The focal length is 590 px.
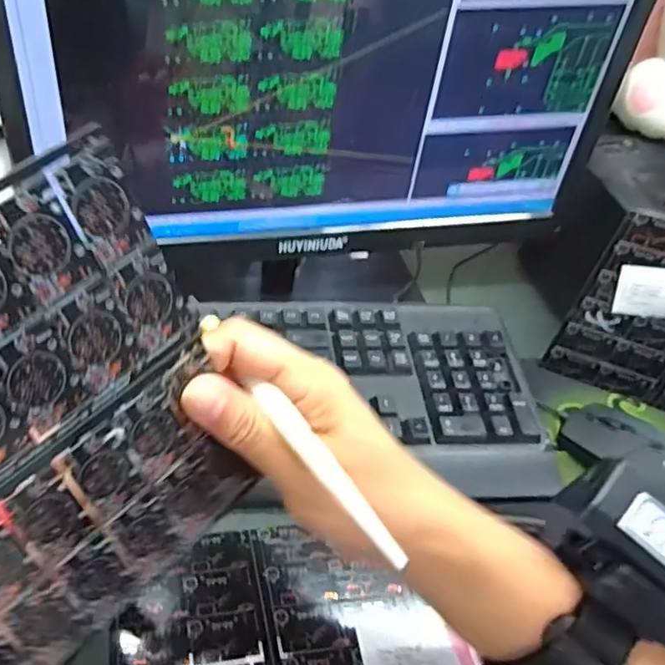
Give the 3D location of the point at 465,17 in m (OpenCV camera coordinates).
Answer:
(0.081, -0.206, 0.420)

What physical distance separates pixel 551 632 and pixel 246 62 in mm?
354

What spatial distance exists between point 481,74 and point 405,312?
0.18 m

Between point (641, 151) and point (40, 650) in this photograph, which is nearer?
point (40, 650)

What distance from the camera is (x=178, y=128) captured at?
1.307 feet

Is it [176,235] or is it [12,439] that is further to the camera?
[176,235]

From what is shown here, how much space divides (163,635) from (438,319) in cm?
32.0

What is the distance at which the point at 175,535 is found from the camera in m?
0.24

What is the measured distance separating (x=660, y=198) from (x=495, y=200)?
12.0 centimetres

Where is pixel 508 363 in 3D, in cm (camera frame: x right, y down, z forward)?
(13.0, 2.5, 50.2)

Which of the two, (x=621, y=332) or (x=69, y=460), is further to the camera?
(x=621, y=332)

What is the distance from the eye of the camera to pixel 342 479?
0.21m

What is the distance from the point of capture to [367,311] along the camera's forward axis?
1.621 ft

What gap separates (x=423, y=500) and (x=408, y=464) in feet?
0.05

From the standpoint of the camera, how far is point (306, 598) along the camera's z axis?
0.33 m

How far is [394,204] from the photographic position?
49.3 cm

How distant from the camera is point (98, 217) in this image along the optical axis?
0.18 meters

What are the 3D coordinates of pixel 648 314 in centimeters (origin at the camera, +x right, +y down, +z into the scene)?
(22.6, -1.2, 50.2)

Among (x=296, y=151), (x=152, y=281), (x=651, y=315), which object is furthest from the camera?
(x=651, y=315)

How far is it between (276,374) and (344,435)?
0.04 metres

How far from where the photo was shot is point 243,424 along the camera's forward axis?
0.751ft

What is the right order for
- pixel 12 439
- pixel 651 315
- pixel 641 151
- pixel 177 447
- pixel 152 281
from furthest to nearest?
pixel 641 151
pixel 651 315
pixel 177 447
pixel 152 281
pixel 12 439

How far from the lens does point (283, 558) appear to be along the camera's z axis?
344mm
